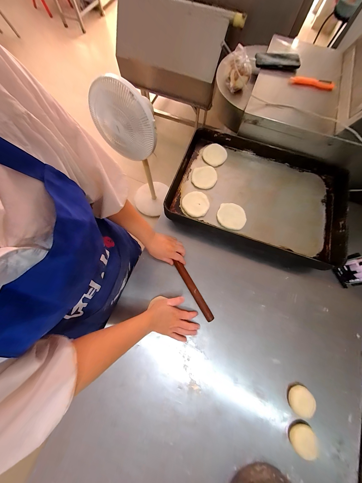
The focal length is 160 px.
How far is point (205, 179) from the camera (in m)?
0.631
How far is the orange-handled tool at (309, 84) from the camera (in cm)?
62.6
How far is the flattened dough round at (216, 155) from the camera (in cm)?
67.0
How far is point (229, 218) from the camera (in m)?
0.579
